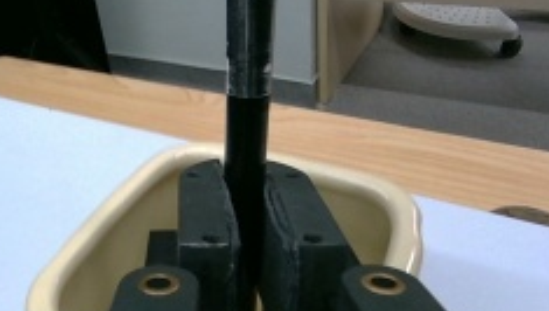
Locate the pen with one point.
[244, 33]

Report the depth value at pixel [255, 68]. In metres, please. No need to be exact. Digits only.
0.09

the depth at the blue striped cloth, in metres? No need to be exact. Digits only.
not in the image

